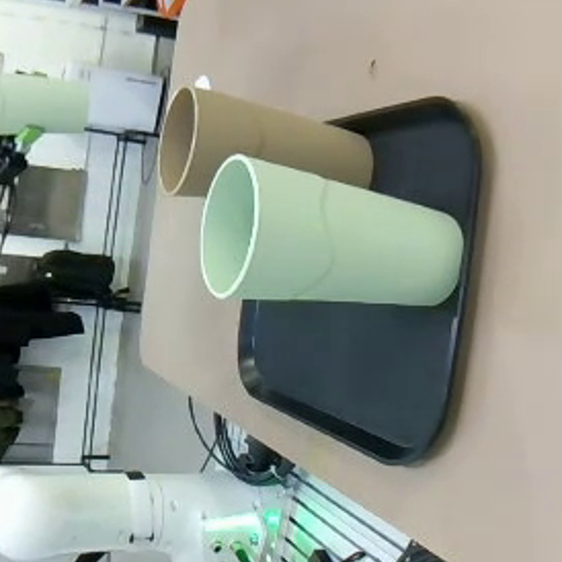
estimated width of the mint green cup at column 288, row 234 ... 73 millimeters
